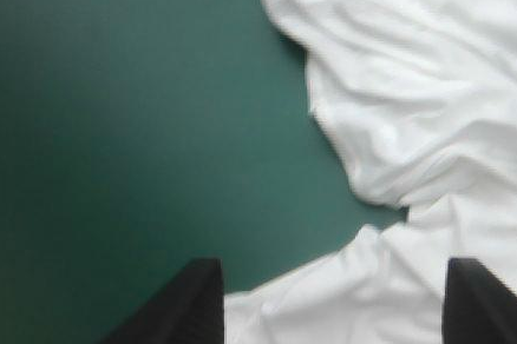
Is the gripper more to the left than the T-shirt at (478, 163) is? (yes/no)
Yes
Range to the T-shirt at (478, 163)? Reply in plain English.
I'd estimate 16.2 inches.
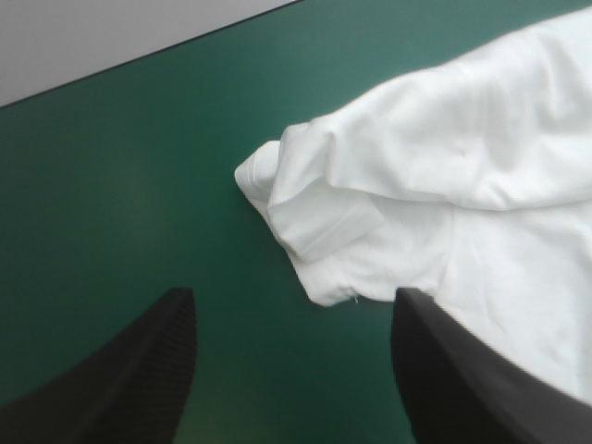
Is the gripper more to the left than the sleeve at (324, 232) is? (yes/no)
Yes
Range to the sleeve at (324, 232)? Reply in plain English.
I'd estimate 9.7 inches.
